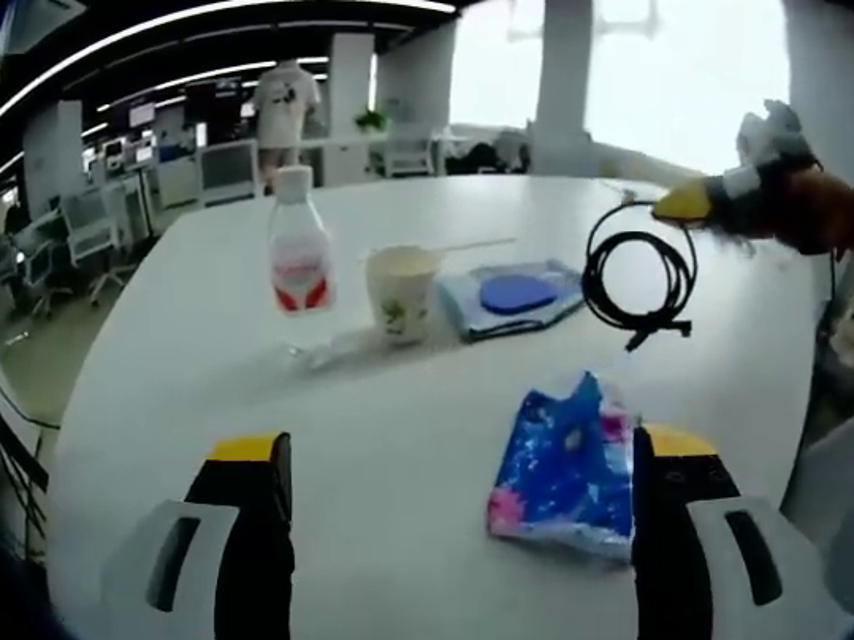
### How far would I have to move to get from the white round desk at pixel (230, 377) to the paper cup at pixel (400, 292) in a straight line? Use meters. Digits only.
0.189

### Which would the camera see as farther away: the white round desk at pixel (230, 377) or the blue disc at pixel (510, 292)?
blue disc

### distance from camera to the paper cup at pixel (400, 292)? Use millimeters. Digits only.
296

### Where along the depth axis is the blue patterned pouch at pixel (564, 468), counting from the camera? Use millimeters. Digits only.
201

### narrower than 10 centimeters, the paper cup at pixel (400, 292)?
Yes.

